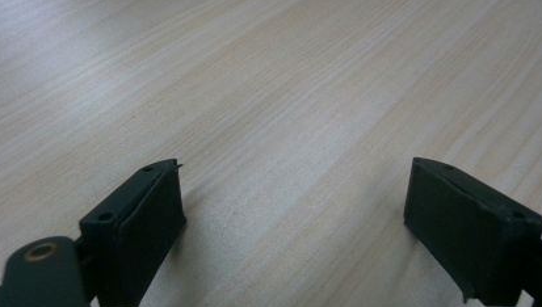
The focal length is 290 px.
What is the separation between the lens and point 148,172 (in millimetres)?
77

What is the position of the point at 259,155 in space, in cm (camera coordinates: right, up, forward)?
(-0.5, -0.1, 11.6)

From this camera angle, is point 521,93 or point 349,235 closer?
point 349,235

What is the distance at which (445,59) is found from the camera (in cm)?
14.4

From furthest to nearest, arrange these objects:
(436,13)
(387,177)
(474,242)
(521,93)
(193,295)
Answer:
1. (436,13)
2. (521,93)
3. (387,177)
4. (193,295)
5. (474,242)

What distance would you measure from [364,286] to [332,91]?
0.273 ft

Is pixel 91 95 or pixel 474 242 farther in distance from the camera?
pixel 91 95

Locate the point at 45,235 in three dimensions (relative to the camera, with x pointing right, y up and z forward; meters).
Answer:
(-0.080, -0.029, 0.100)

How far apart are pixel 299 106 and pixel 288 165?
0.099 feet

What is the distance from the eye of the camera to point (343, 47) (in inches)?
5.78

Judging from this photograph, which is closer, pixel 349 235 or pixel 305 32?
pixel 349 235

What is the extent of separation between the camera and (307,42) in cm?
14.8

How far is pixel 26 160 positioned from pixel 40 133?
13mm

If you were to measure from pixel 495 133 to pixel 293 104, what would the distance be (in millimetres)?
89

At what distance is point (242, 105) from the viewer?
0.128 metres

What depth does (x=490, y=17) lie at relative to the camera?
160 millimetres

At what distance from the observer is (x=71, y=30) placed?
0.496ft

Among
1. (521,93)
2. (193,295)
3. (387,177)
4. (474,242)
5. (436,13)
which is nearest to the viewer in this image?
(474,242)

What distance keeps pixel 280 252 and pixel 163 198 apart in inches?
1.76

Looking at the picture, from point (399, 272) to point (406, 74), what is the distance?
9.3cm

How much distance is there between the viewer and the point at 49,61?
0.460ft

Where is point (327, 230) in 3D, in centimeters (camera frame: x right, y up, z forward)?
(2.0, -2.8, 10.2)

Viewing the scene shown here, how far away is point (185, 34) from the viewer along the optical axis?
15.0 cm
